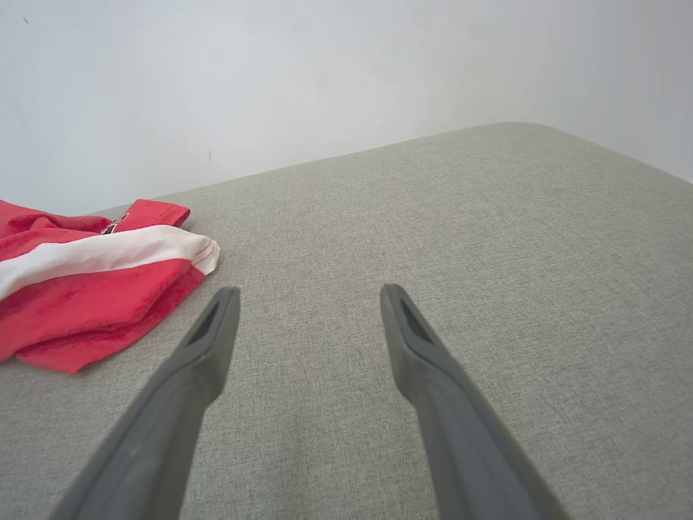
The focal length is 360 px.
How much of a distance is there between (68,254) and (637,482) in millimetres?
312

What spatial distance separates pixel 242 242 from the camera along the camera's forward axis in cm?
29.6

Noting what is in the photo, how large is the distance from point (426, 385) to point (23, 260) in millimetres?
255

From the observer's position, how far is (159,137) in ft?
1.945

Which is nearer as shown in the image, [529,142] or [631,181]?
[631,181]

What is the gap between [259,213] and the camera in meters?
0.338

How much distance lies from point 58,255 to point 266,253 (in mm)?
137

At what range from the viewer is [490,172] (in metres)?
0.350

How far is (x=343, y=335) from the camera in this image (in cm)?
20.5

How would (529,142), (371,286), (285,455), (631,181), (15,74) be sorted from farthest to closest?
(15,74), (529,142), (631,181), (371,286), (285,455)

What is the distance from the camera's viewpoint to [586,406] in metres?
0.159

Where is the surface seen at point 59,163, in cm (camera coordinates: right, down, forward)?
(-50.1, -17.1, 58.5)

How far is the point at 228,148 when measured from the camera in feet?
2.031

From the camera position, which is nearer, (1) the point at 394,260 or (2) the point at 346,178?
(1) the point at 394,260

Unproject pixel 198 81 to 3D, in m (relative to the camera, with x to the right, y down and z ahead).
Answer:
(-0.235, -0.284, 0.563)

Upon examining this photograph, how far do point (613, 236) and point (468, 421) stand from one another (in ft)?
0.806

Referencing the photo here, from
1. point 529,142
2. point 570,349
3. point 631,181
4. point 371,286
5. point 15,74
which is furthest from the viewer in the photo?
point 15,74

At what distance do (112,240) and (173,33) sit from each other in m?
0.463

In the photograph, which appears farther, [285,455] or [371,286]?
[371,286]

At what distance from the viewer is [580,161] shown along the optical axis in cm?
35.7

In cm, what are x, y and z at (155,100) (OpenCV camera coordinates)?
(-30.9, -25.9, 56.5)

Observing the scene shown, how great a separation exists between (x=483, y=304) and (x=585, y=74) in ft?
2.104

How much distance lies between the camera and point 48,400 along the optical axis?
0.190 metres
